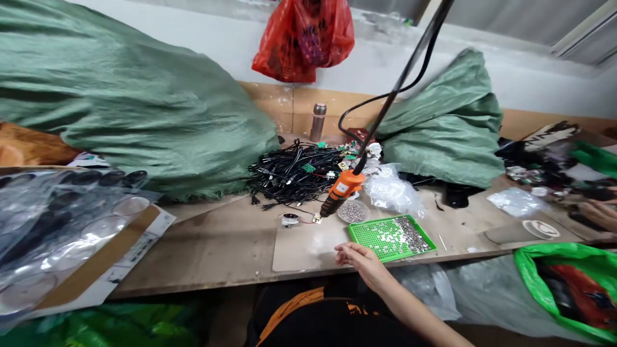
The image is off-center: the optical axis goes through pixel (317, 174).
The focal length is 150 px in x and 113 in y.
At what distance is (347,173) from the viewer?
23.3 centimetres

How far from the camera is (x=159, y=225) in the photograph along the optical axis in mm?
439

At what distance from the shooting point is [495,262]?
1.950 feet

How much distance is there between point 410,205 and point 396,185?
0.111m

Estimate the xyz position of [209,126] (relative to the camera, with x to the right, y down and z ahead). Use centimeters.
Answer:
(-30.4, -17.8, 43.1)

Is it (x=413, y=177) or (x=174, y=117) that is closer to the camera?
(x=174, y=117)

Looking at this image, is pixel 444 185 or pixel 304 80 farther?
pixel 444 185

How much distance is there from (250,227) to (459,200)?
86.3 centimetres

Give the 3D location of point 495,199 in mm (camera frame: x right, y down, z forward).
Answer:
(866, 162, 740)

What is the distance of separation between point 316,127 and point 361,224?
0.670 m

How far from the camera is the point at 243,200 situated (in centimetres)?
56.2

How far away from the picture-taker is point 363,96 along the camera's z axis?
2.722 ft

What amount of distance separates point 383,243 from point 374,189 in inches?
9.15

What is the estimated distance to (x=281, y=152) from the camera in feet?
1.937

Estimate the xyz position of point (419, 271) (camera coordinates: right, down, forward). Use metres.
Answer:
(0.493, 0.625, 0.737)

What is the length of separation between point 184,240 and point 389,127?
97.1cm

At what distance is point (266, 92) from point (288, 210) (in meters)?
0.750

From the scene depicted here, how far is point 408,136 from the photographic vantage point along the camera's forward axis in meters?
0.711

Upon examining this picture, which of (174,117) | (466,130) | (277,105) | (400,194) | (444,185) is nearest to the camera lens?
(174,117)

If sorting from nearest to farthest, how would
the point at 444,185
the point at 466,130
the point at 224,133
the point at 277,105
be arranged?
the point at 224,133
the point at 466,130
the point at 444,185
the point at 277,105

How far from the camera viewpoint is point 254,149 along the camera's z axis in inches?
20.91

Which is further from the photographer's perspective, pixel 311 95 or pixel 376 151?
pixel 311 95

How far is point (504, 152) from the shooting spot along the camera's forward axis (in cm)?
106.0
